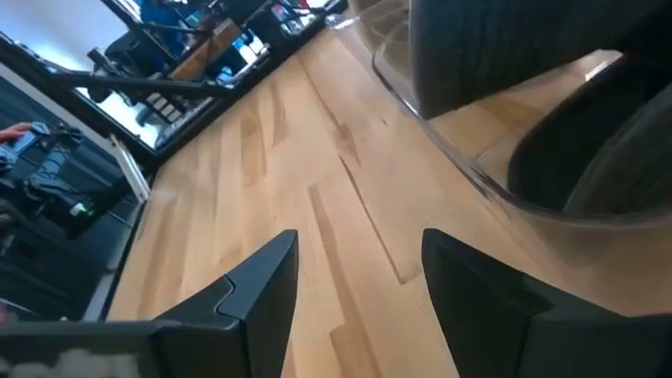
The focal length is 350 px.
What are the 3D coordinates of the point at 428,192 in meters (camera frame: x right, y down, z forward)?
(0.067, 0.003, 0.254)

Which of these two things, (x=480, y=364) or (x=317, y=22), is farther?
(x=317, y=22)

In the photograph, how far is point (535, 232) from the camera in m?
0.191

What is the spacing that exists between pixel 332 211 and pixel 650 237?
0.685ft

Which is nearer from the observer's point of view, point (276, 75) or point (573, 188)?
point (573, 188)

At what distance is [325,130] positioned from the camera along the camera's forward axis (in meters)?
0.406

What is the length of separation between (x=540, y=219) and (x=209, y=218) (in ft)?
1.214

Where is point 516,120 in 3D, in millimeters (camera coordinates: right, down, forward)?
(128, -49, 248)

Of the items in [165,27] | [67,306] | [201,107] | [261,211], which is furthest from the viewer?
[67,306]

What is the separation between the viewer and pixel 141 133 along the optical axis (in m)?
0.732

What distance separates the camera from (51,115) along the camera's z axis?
2.907 m

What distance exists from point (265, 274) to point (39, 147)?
973 millimetres

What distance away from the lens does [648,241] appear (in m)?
0.159

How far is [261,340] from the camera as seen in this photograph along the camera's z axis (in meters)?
0.065

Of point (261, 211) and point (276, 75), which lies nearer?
point (261, 211)

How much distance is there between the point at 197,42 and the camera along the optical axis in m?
1.653

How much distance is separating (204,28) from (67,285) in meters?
2.067

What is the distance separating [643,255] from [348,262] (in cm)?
16.6

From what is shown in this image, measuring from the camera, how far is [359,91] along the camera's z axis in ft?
1.365

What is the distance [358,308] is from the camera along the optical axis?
0.229m

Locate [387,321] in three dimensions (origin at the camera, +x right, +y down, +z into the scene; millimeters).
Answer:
(31, 79, 210)

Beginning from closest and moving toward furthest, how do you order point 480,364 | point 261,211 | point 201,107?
point 480,364
point 261,211
point 201,107

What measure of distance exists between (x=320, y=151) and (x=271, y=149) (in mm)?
106
